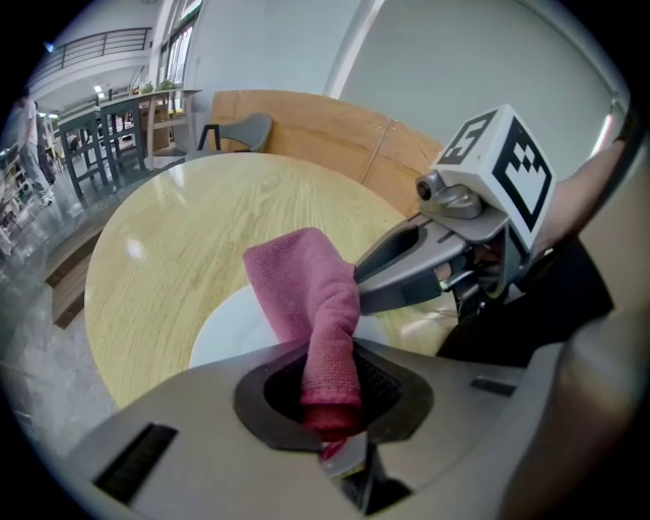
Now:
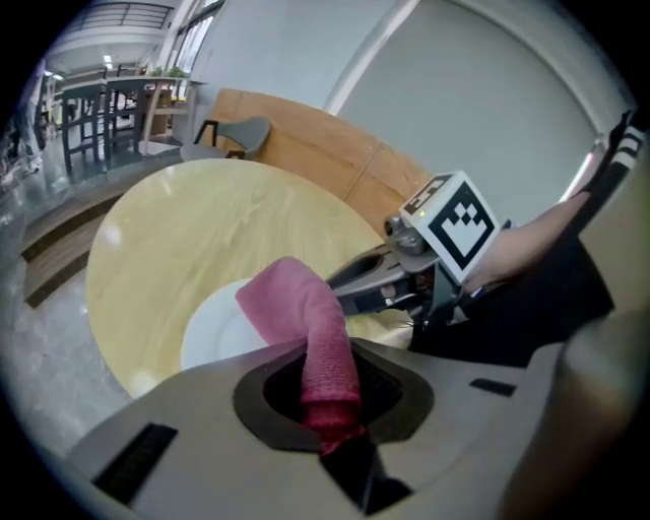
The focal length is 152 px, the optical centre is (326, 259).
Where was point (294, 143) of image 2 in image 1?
[298, 133]
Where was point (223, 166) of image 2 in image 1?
[225, 160]
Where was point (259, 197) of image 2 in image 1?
[269, 186]
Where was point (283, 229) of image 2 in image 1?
[300, 217]
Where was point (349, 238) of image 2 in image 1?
[375, 221]
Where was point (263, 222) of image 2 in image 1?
[276, 212]
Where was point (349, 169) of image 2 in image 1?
[361, 151]
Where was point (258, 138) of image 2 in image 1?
[261, 134]
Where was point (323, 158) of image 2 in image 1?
[331, 144]
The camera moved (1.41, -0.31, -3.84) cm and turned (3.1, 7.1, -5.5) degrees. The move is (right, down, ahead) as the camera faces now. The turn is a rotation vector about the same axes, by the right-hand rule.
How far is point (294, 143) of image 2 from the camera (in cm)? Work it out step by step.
In image 1: (298, 133)
Lens distortion: too large to triangulate
Depth ≈ 87.0 cm
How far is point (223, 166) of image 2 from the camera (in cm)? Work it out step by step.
In image 1: (225, 160)
Lens distortion: too large to triangulate
Depth ≈ 30.3 cm
